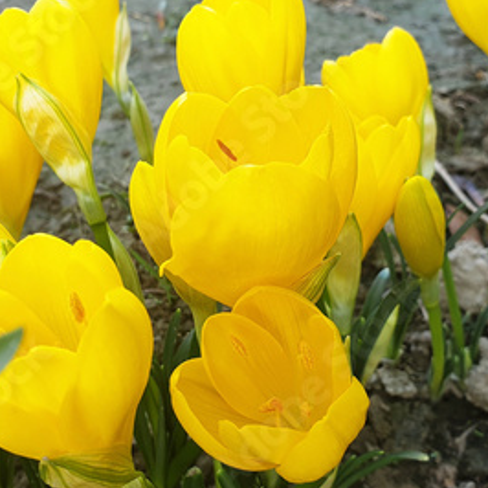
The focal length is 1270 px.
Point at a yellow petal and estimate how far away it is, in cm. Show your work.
Location: (254, 232)
Endpoints: (164, 268), (332, 199)
Span in the image = sqrt((332 - 164)**2 + (268 - 199)**2) = 182 px
Actual span ~ 3.0 cm
Distance = focal length * actual span / span in the image = 1270 * 3.0 / 182 = 20.9 cm
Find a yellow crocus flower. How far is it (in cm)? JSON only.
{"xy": [63, 362], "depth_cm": 20.5}
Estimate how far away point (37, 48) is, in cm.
24.0
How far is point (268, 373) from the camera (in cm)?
22.9
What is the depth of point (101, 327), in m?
0.204
